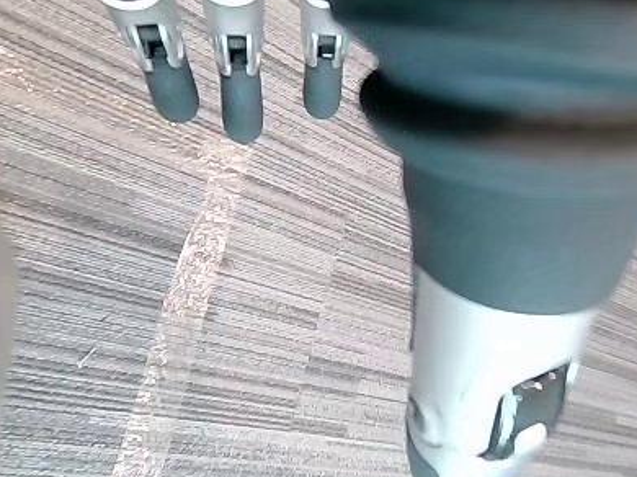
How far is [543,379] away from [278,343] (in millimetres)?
595

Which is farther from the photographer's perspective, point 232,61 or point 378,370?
point 378,370

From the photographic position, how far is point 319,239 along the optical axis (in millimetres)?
691

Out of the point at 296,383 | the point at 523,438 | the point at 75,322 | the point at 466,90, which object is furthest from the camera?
the point at 296,383

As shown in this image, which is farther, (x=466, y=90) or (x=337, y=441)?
(x=337, y=441)

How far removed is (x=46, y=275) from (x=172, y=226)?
139 millimetres

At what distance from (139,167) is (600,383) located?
988 mm

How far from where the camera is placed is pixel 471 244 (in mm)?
78

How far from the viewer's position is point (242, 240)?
63.6 cm

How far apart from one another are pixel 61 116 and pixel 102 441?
35.7 centimetres

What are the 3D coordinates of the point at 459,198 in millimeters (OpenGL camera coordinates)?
(21, 6, -71)

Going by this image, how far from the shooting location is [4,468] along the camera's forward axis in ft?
1.687

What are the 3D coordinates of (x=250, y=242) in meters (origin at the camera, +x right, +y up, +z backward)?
(-0.088, -0.004, -0.641)

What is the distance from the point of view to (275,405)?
0.671m

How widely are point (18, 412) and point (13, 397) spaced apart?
0.016 metres

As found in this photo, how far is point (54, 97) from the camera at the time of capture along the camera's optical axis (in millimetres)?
517

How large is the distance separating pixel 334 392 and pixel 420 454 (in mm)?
630

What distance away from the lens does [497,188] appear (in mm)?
68

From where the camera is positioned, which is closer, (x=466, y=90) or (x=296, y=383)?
(x=466, y=90)

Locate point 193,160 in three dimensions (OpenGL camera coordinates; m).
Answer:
(-0.151, 0.095, -0.597)

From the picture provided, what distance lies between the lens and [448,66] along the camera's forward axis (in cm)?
5.9

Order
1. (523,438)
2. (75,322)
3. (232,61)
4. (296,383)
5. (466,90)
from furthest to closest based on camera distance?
1. (296,383)
2. (75,322)
3. (232,61)
4. (523,438)
5. (466,90)

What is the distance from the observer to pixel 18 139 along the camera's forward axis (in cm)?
50.3
